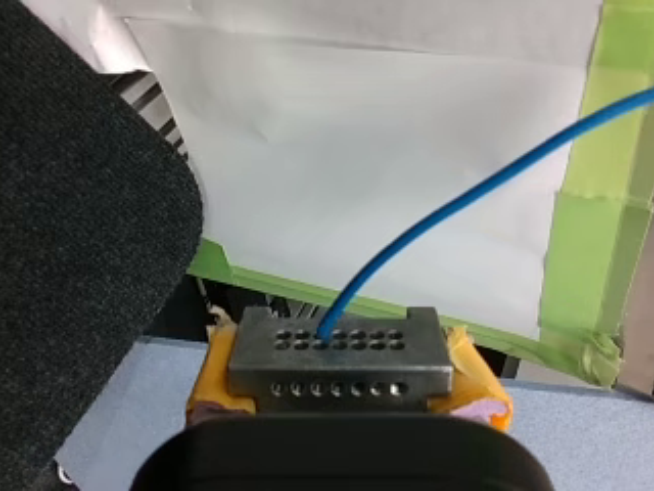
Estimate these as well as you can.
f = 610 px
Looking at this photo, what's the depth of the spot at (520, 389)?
About 40.1 cm from the camera.
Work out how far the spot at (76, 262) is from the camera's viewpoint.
Roughly 37.8 cm from the viewpoint.
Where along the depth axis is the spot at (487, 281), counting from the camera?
That's 37.2 cm.
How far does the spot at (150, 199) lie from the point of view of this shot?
Close to 41.6 cm.
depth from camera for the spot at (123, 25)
It's about 38.6 cm away.
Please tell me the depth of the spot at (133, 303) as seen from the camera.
It's about 40.0 cm away.
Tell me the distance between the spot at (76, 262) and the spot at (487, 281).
Roughly 25.1 cm in a straight line.
